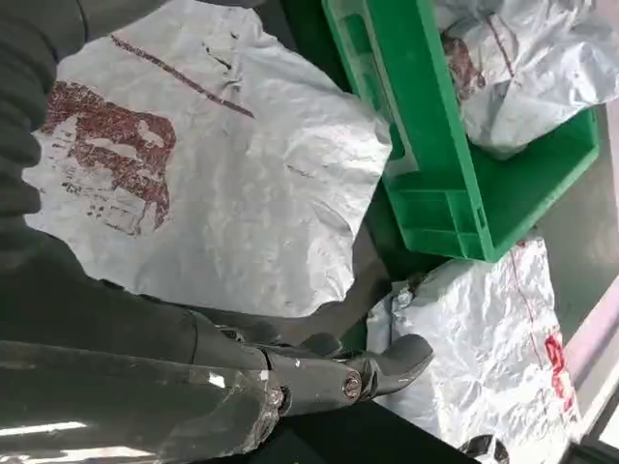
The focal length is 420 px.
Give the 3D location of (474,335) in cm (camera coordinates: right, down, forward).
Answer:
(18.5, 11.7, 45.8)

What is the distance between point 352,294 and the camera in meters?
0.419

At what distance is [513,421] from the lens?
48.6 centimetres

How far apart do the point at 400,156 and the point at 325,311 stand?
183 mm

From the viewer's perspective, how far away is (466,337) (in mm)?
450

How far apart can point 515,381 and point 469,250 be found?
19.8cm

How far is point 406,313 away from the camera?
1.351 ft

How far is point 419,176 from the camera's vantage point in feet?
1.433

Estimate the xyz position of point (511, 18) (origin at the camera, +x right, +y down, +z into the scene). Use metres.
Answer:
(0.179, -0.190, 0.363)

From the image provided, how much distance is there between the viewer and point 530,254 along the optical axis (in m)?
0.567

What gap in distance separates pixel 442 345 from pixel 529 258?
0.231m

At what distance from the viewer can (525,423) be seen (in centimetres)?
50.3

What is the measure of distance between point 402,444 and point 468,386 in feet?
0.863

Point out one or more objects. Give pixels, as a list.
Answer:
- parcel (202, 163)

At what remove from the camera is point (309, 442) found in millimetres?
245
